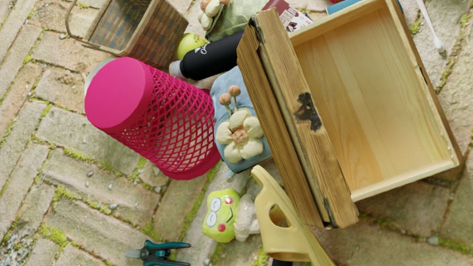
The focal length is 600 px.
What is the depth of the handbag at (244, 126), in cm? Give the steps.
Edge pixels: (217, 77), (251, 167)
Actual size ≈ 16.7 cm
Apparent size = sqrt((251 - 217)^2 + (167 - 77)^2) = 96 px
Depth = focal length * actual size / apparent size = 600 * 16.7 / 96 = 104.4 cm
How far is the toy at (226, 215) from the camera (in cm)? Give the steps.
Edge pixels: (201, 227), (259, 227)
Actual size ≈ 9.9 cm
Apparent size = 259 - 201 = 58 px
Depth = focal length * actual size / apparent size = 600 * 9.9 / 58 = 102.4 cm
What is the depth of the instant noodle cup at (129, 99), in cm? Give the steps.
Edge pixels: (136, 59), (100, 129)
Actual size ≈ 15.9 cm
Apparent size = sqrt((136 - 100)^2 + (129 - 59)^2) = 79 px
Depth = focal length * actual size / apparent size = 600 * 15.9 / 79 = 120.8 cm
